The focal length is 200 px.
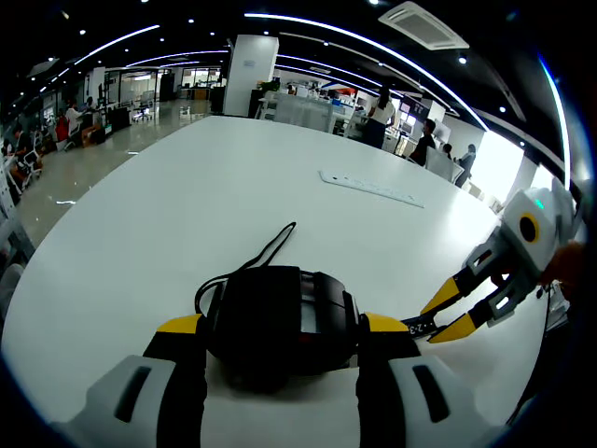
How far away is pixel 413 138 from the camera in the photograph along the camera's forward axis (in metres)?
2.956

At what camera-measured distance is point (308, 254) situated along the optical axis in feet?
0.729

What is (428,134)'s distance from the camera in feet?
7.517

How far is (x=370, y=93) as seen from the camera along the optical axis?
4982 millimetres

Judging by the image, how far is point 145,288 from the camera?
0.140m

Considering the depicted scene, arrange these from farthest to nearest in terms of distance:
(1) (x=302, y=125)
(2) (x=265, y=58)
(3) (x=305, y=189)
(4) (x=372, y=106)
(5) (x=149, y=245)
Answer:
(2) (x=265, y=58)
(4) (x=372, y=106)
(1) (x=302, y=125)
(3) (x=305, y=189)
(5) (x=149, y=245)

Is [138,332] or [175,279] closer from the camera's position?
[138,332]

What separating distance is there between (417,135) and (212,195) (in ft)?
13.221

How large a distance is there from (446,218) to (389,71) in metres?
6.291

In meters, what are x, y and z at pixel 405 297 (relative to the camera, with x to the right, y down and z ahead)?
(0.139, 0.085, 0.196)

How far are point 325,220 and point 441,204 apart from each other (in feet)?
1.705

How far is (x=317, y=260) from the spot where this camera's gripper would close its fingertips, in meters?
0.108

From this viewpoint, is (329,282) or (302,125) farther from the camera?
(302,125)

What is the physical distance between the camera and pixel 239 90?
418.5cm

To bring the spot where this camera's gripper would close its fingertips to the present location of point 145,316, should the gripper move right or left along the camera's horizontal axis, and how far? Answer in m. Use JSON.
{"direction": "left", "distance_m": 0.124}

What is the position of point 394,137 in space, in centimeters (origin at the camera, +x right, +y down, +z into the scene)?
(186.2, -157.8, 289.1)

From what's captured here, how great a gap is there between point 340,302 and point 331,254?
0.461 ft

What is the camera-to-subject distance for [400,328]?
0.264ft

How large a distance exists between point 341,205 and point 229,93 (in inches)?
216.46

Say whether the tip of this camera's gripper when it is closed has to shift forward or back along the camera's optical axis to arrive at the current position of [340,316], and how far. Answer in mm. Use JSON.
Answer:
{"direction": "back", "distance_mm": 30}

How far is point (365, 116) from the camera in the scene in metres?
2.543

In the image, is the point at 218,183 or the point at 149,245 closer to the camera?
the point at 149,245

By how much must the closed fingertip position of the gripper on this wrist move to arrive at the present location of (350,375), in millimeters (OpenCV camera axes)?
(46, 63, 6)

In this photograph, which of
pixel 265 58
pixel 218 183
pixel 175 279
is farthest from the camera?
pixel 265 58

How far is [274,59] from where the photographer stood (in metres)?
3.864

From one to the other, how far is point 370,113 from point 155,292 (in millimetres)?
3173

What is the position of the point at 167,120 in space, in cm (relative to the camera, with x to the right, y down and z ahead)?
(-281.8, -244.2, 343.7)
